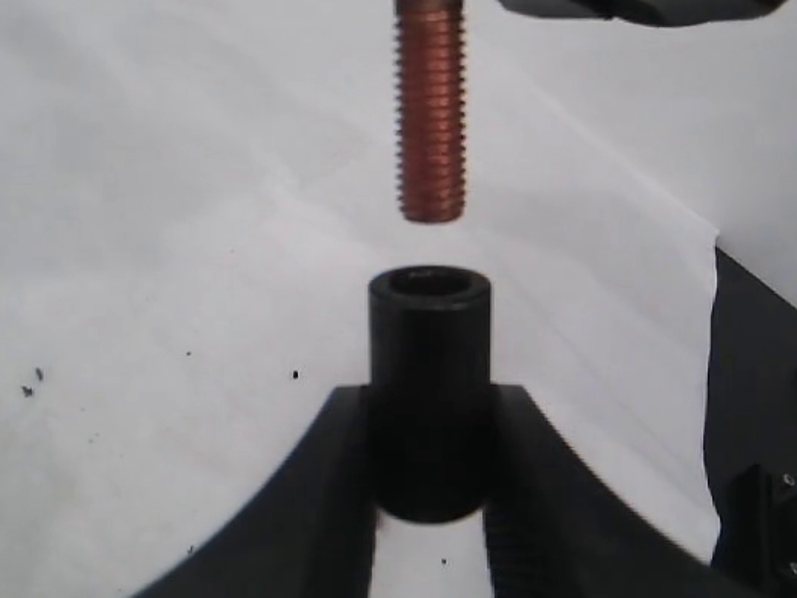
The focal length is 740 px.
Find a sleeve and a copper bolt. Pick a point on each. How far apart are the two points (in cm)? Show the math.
Sleeve: pixel (431, 389), depth ≈ 10.4 cm
Copper bolt: pixel (431, 117), depth ≈ 10.1 cm
Difference across the image ≈ 3.7 cm
Depth difference = 10.4 − 10.1 = 0.3 cm
Straight-line distance = √(difference across the image² + depth difference²) = √(3.7² + 0.3²) = 3.7 cm
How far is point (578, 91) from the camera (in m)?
0.70
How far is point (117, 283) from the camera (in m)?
0.32
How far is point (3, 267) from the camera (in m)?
0.30
